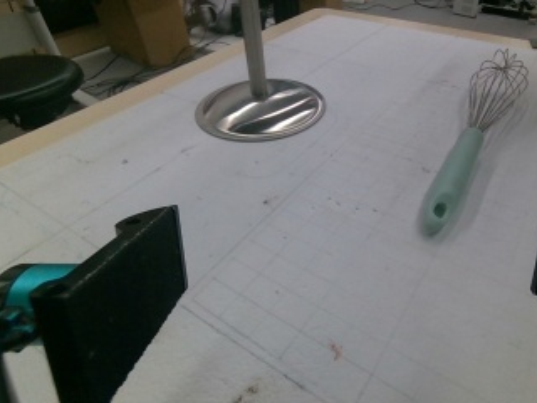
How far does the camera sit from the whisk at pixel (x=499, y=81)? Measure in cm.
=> 47cm
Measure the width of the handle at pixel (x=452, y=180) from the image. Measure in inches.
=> 1in
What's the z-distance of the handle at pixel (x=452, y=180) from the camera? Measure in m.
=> 0.29m
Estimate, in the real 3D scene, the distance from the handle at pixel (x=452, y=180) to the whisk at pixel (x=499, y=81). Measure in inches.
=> 10in
